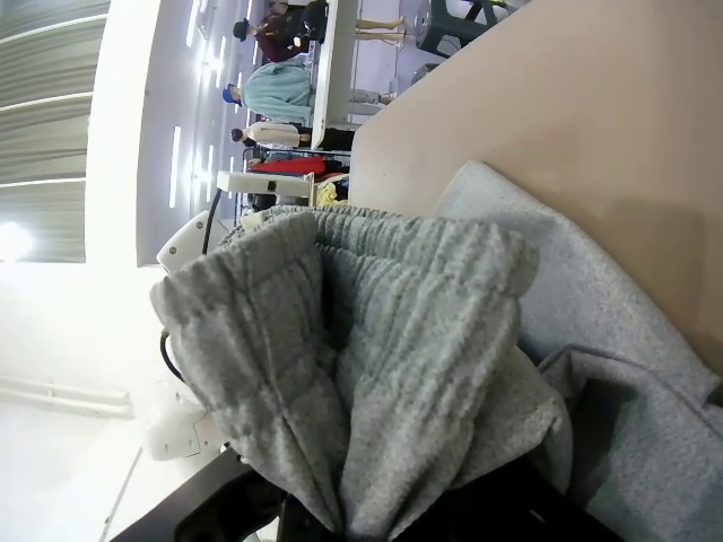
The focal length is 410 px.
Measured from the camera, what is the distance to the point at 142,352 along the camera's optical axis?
13.490ft

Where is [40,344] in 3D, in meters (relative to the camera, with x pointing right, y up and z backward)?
(-3.962, -0.759, -3.873)

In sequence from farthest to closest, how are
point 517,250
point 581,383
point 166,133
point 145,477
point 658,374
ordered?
point 166,133 → point 145,477 → point 581,383 → point 658,374 → point 517,250

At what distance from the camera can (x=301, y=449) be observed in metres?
0.084

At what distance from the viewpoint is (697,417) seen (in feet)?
0.268

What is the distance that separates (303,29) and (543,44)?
11.922ft

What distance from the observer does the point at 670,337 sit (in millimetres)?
97

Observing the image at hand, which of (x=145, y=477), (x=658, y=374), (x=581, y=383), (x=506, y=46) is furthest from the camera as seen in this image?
(x=145, y=477)

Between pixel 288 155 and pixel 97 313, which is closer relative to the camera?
pixel 97 313

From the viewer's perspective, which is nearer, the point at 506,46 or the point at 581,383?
the point at 581,383

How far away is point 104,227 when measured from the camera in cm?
374.7

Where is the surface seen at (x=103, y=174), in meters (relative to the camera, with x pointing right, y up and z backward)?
(-2.728, 1.149, -3.602)

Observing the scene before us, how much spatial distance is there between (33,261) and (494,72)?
5424 millimetres

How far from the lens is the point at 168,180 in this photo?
178.02 inches

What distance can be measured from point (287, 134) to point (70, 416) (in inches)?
174.24

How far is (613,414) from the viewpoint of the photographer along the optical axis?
11.4cm

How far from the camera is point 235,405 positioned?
3.29 inches

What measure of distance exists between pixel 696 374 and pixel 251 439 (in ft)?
0.390

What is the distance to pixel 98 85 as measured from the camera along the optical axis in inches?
129.85

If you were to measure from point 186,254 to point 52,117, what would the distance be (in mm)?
5234

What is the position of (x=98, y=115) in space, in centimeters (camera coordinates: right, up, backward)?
(-277.0, 176.5, -341.4)

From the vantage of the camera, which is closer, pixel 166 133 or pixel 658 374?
pixel 658 374

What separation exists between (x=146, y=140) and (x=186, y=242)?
14.032ft
